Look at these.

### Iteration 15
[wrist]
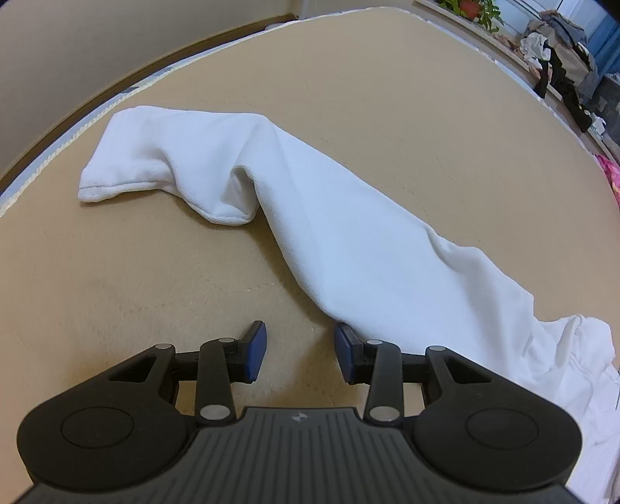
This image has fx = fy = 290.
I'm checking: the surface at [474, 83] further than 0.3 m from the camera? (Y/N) Y
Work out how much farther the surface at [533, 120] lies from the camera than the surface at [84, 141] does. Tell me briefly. 0.303 m behind.
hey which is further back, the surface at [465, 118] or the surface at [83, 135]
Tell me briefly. Looks like the surface at [465, 118].

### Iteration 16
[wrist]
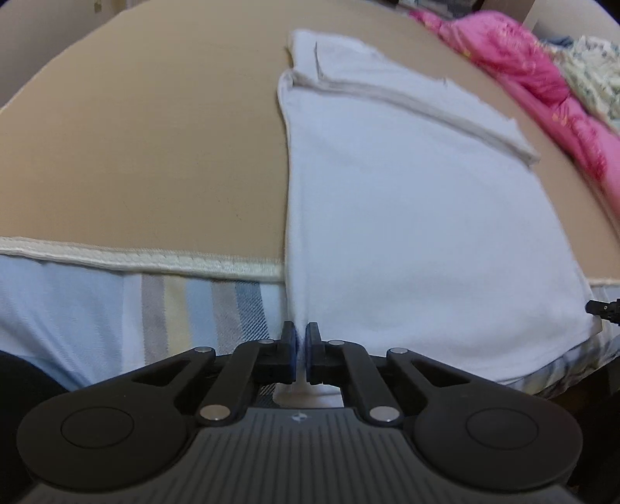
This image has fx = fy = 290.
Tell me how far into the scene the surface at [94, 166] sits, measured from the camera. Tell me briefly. It's 0.210 m away.
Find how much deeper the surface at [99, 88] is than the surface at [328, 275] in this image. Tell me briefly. 0.085 m behind.

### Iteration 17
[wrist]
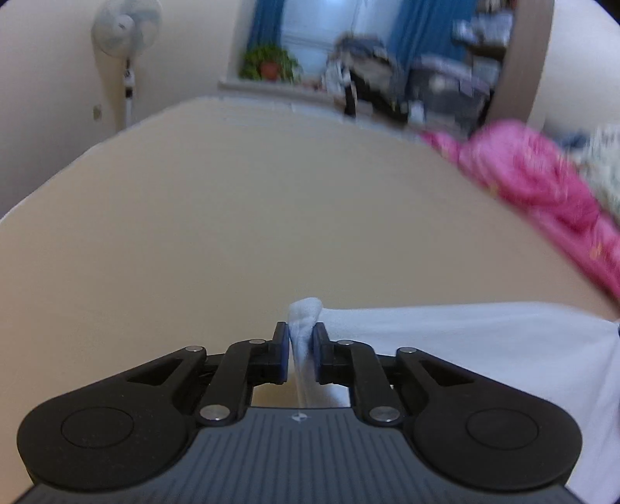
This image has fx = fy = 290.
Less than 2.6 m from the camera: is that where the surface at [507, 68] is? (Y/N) Y
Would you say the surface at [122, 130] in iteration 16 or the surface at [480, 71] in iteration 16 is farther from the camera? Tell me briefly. The surface at [480, 71] in iteration 16 is the more distant one.
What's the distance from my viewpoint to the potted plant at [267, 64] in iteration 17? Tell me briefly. 1.753 m.
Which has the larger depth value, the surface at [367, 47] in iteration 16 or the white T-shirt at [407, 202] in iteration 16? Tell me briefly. The farther one is the surface at [367, 47] in iteration 16.
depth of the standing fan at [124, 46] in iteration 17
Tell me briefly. About 1.077 m.
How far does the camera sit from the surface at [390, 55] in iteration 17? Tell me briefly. The camera is 1.742 m from the surface at [390, 55] in iteration 17.
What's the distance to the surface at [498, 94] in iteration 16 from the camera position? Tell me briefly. About 0.696 m.
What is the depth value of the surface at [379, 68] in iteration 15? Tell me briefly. The depth is 0.330 m.
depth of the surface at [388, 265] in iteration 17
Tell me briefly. Close to 0.363 m.
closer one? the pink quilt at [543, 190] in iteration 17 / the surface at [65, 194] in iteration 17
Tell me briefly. The surface at [65, 194] in iteration 17 sits closer.
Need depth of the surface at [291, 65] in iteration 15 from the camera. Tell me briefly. About 0.281 m.
